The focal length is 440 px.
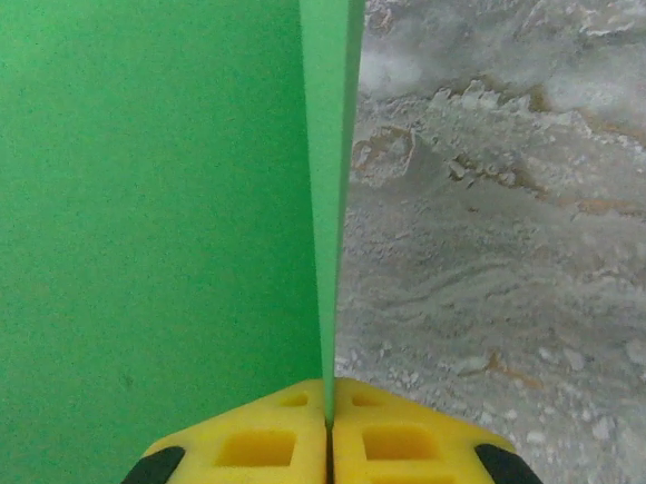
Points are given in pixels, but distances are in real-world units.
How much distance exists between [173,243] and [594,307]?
111mm

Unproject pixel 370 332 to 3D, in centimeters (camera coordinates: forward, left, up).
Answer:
(14.1, -1.5, -2.9)

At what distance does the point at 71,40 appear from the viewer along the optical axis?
0.123m

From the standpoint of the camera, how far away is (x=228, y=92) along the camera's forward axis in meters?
0.130

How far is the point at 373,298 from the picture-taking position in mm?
139

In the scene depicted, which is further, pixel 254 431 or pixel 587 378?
pixel 587 378

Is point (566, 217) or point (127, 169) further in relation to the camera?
point (127, 169)

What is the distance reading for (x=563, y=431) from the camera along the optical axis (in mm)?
108

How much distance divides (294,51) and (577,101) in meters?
0.081

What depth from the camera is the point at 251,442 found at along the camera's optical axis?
0.070 metres

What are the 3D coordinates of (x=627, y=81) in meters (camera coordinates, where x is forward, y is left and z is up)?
(0.093, -0.066, 0.035)

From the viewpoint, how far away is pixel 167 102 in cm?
12.7

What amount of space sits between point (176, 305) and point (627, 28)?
130 millimetres

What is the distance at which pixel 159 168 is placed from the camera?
12.6cm

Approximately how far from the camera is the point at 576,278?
0.339 ft

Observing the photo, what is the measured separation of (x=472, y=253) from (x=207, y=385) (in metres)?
0.085

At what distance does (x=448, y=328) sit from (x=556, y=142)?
0.057 m

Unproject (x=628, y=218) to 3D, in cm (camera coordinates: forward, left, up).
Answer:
(9.6, -6.8, 0.5)

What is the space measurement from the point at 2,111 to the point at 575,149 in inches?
5.92

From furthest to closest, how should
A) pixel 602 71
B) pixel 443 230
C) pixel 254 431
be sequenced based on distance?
1. pixel 443 230
2. pixel 602 71
3. pixel 254 431

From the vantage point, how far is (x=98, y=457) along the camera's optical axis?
124mm

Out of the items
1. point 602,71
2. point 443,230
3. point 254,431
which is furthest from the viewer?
point 443,230

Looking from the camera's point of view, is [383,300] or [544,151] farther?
[383,300]
